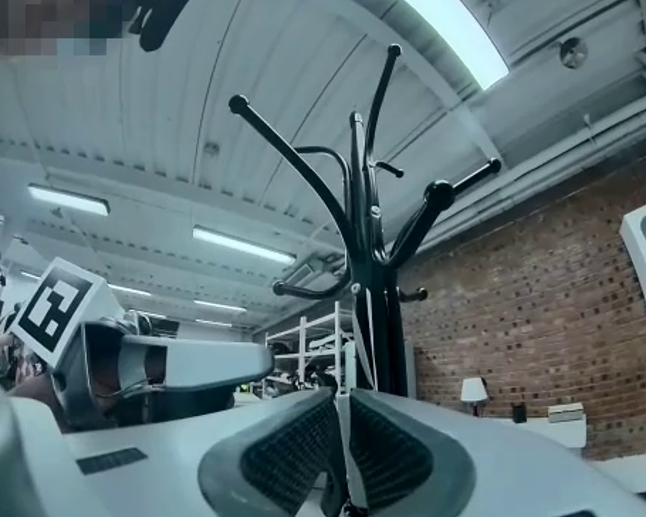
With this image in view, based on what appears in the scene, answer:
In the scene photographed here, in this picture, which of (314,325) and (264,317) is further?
(264,317)

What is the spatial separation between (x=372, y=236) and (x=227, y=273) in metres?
4.051

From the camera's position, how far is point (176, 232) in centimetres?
280.8

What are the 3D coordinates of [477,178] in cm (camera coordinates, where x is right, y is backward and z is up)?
(20.4, -24.1, 11.2)

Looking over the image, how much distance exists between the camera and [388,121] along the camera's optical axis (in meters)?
1.449

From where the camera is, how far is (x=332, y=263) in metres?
3.275

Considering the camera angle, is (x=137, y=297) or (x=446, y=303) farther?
(x=137, y=297)

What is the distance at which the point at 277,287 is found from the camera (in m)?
0.291

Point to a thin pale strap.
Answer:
(354, 477)

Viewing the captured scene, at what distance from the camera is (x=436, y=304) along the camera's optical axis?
202.8 cm

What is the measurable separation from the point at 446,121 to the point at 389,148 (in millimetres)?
496

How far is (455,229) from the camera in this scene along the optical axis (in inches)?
75.09

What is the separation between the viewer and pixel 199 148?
5.529ft

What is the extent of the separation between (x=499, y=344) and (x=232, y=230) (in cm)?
315.5

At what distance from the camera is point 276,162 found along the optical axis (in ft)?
6.086

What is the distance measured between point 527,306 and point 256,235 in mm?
3019

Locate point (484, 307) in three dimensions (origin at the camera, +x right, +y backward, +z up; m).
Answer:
(1.431, -1.570, -0.409)

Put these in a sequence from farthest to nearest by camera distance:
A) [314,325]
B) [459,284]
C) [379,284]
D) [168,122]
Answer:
[314,325]
[459,284]
[168,122]
[379,284]
